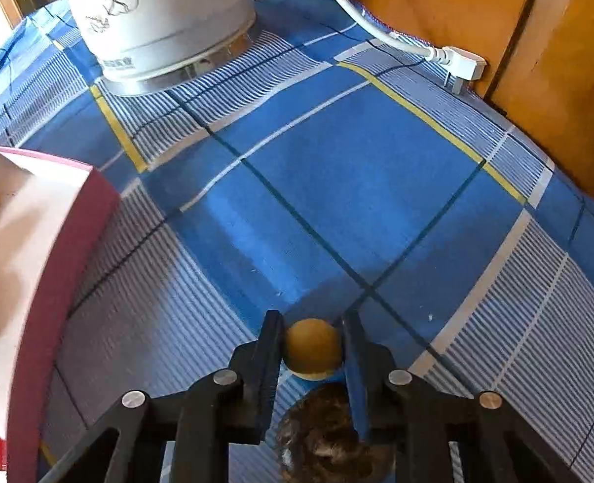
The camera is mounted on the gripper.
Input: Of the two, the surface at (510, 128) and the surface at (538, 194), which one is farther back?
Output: surface at (510, 128)
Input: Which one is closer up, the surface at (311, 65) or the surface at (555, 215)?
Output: surface at (555, 215)
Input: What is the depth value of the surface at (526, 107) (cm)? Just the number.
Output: 17.2
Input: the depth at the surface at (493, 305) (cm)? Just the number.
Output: 12.7
